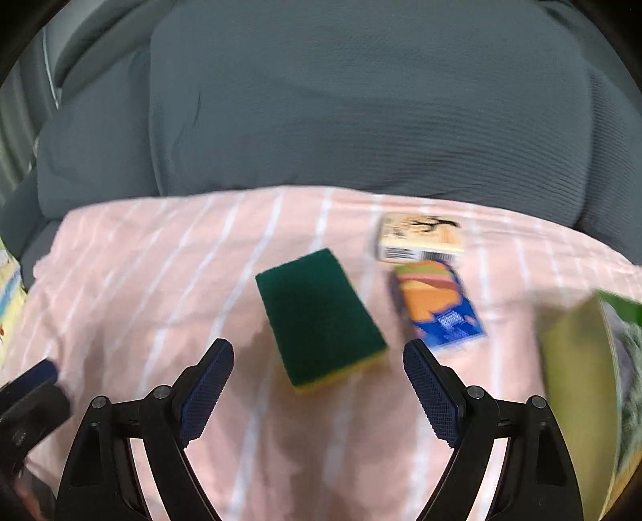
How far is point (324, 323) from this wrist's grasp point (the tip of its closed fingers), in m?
0.021

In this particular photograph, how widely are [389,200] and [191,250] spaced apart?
8.60 inches

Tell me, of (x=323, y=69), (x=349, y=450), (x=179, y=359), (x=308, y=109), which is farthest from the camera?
(x=308, y=109)

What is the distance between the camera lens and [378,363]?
154 mm

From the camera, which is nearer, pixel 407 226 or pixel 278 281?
pixel 278 281

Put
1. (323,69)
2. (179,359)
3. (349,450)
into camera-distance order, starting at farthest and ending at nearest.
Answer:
1. (323,69)
2. (179,359)
3. (349,450)

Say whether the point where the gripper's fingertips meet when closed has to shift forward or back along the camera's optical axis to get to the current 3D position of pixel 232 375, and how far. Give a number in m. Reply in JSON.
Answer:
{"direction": "forward", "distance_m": 0.025}

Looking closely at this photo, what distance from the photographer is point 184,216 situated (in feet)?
0.910

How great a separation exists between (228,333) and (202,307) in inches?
1.51

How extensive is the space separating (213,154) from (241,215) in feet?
0.342

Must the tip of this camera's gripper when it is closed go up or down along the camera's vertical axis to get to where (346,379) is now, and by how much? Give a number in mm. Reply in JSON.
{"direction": "down", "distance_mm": 31}

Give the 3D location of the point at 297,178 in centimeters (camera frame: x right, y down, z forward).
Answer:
(-2.7, -11.5, 28.2)

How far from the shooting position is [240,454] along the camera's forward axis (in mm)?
120

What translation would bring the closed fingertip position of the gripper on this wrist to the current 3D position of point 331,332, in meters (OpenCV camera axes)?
(0.006, -0.002, 0.016)

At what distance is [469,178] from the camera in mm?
233

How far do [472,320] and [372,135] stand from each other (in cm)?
20.3

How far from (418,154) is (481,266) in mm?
135

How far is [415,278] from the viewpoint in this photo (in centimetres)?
16.9

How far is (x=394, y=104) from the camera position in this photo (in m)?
0.198

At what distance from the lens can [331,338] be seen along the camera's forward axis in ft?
0.468

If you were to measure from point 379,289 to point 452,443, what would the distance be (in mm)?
138

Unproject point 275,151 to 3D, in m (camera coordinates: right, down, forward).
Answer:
(-0.053, -0.146, 0.267)

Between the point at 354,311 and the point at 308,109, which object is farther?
the point at 308,109

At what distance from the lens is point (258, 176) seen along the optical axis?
29.0cm

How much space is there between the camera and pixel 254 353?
16.5 centimetres

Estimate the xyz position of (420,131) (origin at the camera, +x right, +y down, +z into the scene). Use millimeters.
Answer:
(105, -148, 211)
